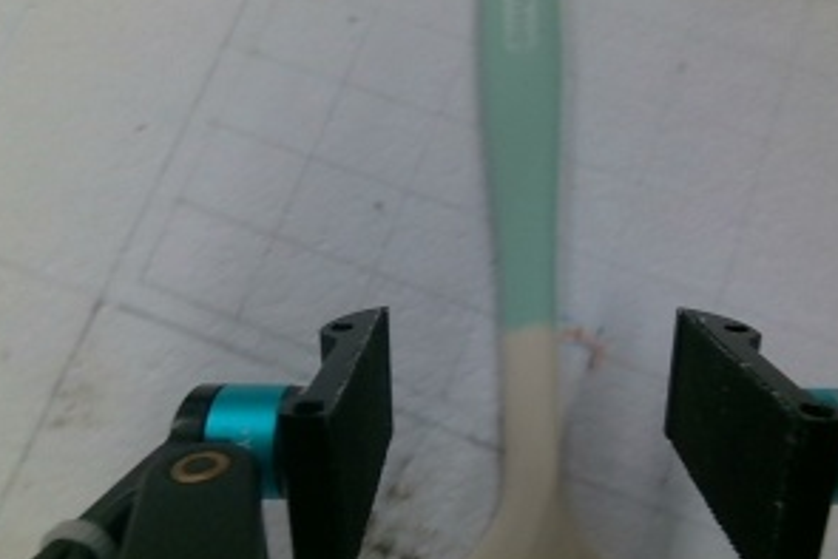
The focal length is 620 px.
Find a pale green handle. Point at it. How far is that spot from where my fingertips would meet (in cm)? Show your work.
Where the fingertips would meet: at (524, 367), depth ~ 11.4 cm
Pale green handle: at (518, 163), depth ~ 13.8 cm
Forward = object depth - fingertip depth = 13.8 - 11.4 = 2.4 cm
Right of the fingertips ~ 0.1 cm
Down from the fingertips ~ -4.4 cm
Straight-line distance = sqrt(forward**2 + right**2 + down**2) = sqrt(2.4**2 + 0.1**2 + (-4.4)**2) = 5.0 cm
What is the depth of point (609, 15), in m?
0.144
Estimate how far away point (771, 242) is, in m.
0.133
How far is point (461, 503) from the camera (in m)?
0.124
